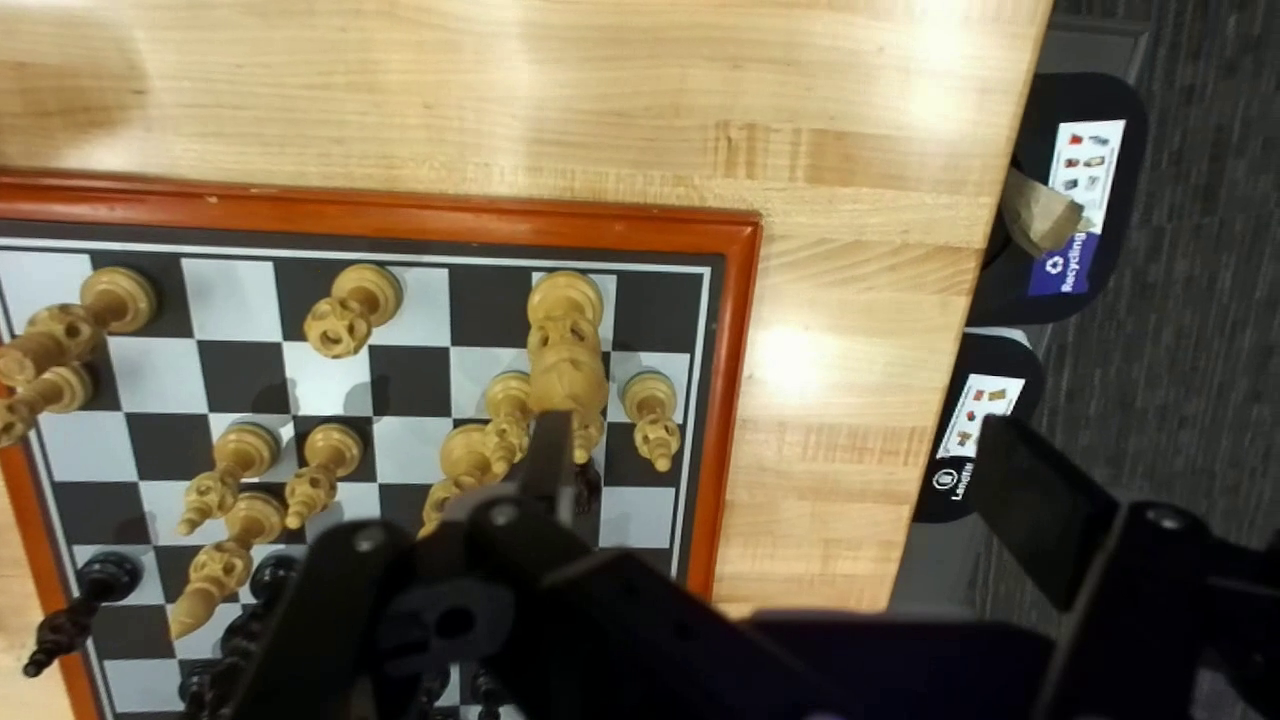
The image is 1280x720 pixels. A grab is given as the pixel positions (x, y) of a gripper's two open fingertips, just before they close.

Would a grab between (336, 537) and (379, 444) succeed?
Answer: No

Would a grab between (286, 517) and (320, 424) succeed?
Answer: Yes

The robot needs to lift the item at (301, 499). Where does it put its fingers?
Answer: [[282, 468], [353, 492]]

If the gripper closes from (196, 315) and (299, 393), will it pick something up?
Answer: No

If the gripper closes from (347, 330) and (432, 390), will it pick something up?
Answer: No

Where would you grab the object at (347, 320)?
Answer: [[309, 274], [397, 342]]

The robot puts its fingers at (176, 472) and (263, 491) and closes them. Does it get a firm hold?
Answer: Yes

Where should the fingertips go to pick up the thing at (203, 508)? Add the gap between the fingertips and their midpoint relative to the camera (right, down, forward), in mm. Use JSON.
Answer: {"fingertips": [[181, 470], [257, 502]], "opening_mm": 35, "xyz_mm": [-191, 57, 333]}

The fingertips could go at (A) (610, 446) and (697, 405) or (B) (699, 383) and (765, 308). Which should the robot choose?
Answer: A

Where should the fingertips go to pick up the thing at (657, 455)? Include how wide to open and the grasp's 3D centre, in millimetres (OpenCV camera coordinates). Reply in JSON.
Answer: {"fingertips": [[595, 395], [712, 456]], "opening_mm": 64, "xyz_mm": [7, 31, 339]}

